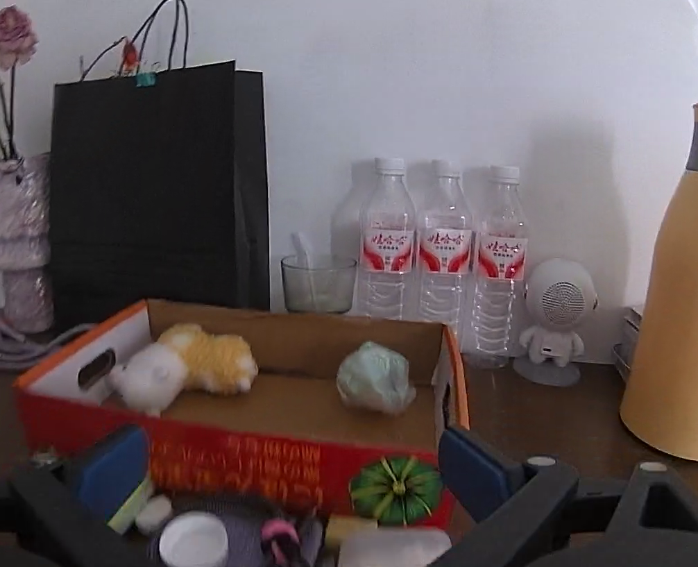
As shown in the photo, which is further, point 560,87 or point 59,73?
point 59,73

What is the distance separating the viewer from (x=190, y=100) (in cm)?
49.3

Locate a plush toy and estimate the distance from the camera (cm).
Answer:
(183, 365), 45.9 cm

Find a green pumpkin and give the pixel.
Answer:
(396,490)

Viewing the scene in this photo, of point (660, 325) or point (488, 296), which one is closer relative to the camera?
point (660, 325)

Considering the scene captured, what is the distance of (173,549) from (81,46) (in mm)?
655

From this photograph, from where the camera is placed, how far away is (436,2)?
0.529 metres

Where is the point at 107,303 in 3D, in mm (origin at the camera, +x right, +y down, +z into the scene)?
(-281, 22, 558)

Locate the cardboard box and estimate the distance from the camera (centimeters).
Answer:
[294, 452], 30.1 centimeters

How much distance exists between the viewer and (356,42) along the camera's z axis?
1.822 feet

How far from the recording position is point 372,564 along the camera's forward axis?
23.4cm

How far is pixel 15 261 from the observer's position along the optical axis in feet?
1.861

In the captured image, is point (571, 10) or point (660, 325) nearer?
point (660, 325)

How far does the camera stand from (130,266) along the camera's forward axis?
545 millimetres

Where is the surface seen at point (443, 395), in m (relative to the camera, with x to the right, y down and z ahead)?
(0.083, 0.096, 0.436)

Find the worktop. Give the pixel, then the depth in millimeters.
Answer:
(572,434), 434 millimeters

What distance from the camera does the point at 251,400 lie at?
47.8cm

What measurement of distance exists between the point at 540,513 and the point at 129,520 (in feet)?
0.957

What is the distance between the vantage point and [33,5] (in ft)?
1.925

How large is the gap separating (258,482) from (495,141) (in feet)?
1.461

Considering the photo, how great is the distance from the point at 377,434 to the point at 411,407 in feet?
0.184
